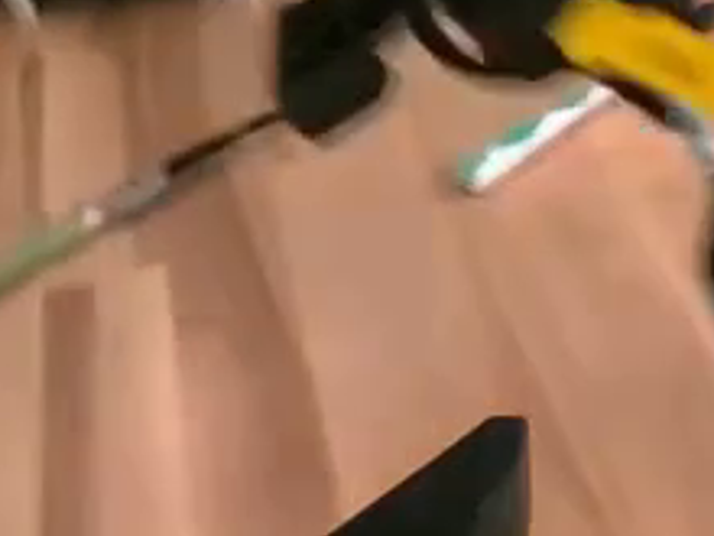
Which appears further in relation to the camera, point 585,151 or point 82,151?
point 82,151

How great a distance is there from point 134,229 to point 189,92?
0.093m

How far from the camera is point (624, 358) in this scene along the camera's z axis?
363 millimetres

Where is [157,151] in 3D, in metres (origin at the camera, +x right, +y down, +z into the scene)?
(-0.081, -0.050, 0.483)

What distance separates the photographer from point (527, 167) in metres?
0.446

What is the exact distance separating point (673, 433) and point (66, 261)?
0.240 m

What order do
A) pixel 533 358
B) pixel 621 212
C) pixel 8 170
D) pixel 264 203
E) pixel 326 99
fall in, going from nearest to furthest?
1. pixel 326 99
2. pixel 533 358
3. pixel 621 212
4. pixel 264 203
5. pixel 8 170

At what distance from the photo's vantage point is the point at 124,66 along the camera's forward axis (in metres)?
0.533

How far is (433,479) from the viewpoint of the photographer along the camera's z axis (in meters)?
0.088

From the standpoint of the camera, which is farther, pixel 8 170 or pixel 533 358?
pixel 8 170

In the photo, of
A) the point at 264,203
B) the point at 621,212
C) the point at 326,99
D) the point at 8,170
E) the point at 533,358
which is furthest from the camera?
the point at 8,170

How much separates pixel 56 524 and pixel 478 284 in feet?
0.529

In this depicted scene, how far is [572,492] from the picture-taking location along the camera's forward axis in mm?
327

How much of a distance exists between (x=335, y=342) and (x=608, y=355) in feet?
0.318

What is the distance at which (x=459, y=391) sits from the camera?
36.2cm

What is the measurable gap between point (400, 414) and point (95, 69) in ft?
0.856

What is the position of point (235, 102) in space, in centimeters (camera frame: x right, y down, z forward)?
(-5.2, -7.5, 50.4)

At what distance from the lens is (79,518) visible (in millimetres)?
348

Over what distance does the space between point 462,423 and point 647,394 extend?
6.4cm

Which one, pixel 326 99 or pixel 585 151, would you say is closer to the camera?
pixel 326 99

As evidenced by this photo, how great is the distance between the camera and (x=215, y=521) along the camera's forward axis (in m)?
0.340

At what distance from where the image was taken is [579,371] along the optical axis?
0.362m

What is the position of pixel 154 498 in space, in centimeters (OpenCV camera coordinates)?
(-6.0, 7.2, 34.9)
